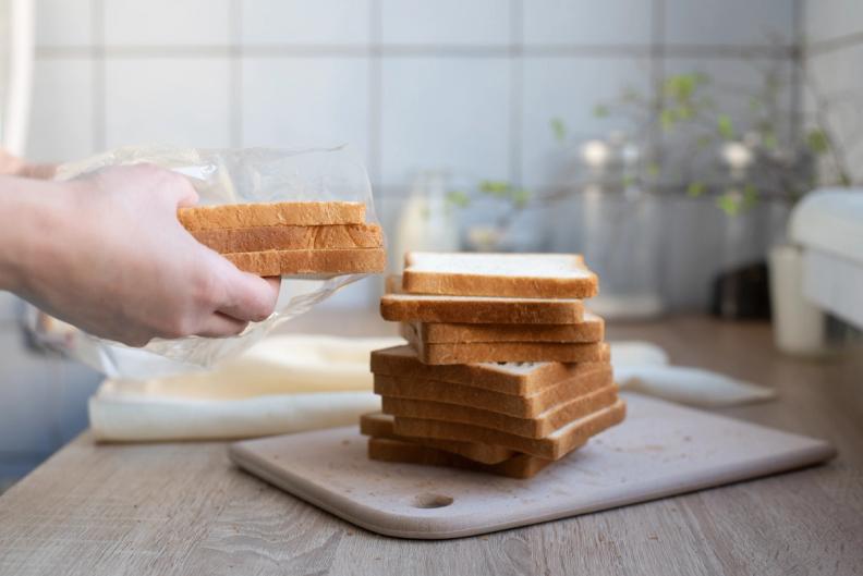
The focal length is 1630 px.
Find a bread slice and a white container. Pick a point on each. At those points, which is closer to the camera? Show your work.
Bread slice: at (485, 371), depth ≈ 91.0 cm
White container: at (794, 306), depth ≈ 136.3 cm
Comparison: 91.0 < 136.3
Closer to the camera: bread slice
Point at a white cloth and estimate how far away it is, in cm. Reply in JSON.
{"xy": [335, 389], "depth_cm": 109.2}
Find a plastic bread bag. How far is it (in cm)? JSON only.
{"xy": [219, 188], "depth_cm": 92.5}
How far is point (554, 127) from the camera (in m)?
1.71
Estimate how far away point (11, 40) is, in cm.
167.1
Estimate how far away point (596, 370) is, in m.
0.95
